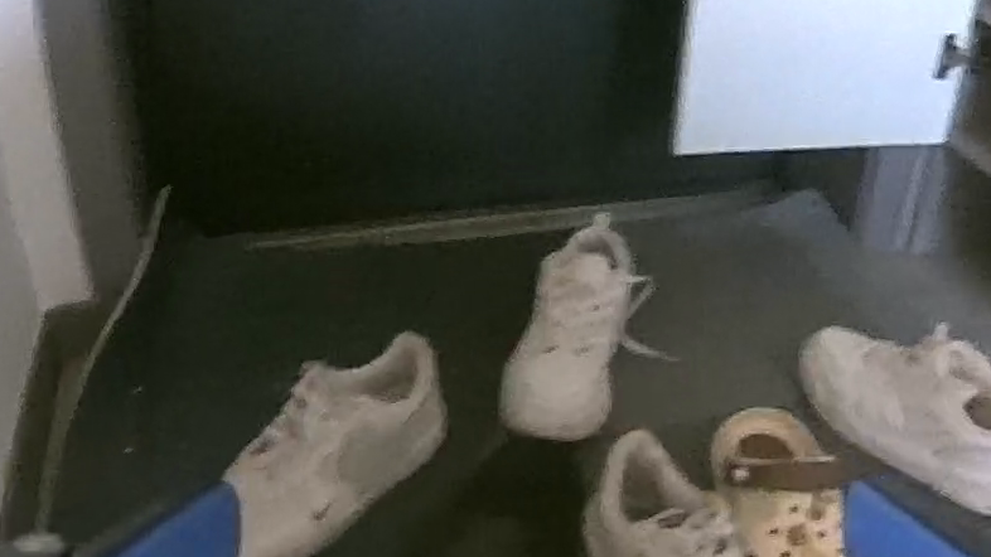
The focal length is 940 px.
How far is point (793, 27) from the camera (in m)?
1.021
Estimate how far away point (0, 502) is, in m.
0.700
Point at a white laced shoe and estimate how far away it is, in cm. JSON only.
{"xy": [589, 287], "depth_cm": 95.0}
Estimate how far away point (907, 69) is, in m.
1.087
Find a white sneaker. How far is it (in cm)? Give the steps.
Position in the image: (351, 435)
Edges: (288, 404), (371, 502)
Apparent size = √((371 − 288)² + (502 − 404)²) = 128 px
Real size ≈ 11.2 cm
Distance = focal length × real size ÷ apparent size = 940 × 11.2 ÷ 128 = 82.2 cm
